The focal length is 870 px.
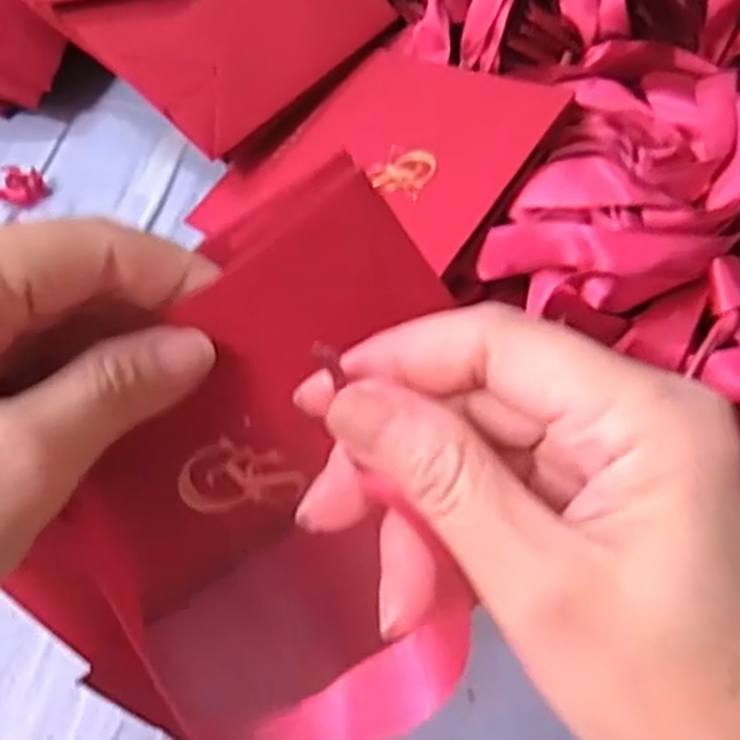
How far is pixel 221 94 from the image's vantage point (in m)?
0.405

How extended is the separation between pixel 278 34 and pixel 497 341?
0.297 metres

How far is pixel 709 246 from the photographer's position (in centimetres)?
36.7

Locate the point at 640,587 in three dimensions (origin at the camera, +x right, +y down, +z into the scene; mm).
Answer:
(48, 38, 171)

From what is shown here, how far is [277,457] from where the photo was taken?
22.4 cm

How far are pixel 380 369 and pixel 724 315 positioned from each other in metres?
0.220

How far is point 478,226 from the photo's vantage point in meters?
0.378

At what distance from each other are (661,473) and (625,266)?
21.7 centimetres

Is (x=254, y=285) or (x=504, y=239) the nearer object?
(x=254, y=285)

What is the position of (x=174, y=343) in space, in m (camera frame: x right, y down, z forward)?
(-0.043, -0.006, 0.188)

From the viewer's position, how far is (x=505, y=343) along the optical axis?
0.607 ft

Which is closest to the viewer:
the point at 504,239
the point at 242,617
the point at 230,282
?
the point at 230,282

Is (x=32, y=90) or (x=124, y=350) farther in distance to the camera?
(x=32, y=90)

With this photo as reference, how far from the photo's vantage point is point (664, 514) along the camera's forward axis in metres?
0.172

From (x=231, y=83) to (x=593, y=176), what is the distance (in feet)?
0.572

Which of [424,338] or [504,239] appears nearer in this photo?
[424,338]

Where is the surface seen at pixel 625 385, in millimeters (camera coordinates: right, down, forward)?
(48, 2, 175)

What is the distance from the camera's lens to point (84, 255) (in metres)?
0.171

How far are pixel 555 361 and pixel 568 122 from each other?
0.859 ft

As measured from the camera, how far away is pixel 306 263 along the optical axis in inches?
7.58

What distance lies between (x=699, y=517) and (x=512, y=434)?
4.2 cm

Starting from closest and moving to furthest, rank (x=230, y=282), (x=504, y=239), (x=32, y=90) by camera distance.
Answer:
(x=230, y=282) → (x=504, y=239) → (x=32, y=90)

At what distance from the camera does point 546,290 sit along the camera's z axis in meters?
0.386
